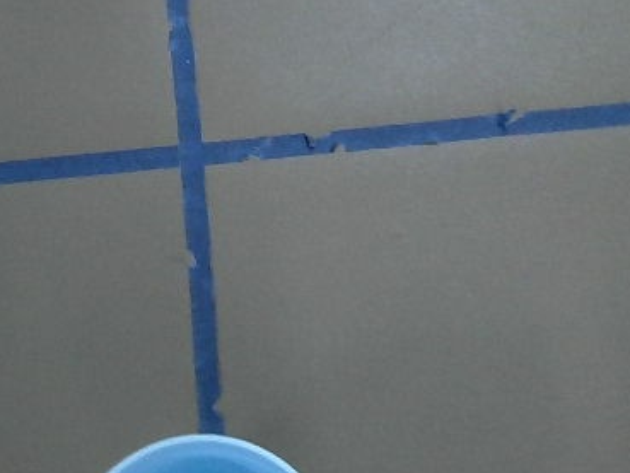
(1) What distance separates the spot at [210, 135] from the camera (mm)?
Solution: 328
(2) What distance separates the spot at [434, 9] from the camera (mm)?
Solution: 349
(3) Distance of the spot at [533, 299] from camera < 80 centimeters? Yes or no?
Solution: yes
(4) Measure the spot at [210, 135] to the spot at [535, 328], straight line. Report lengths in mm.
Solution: 150
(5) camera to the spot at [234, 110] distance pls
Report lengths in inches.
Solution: 13.0
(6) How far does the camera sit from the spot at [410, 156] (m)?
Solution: 0.329
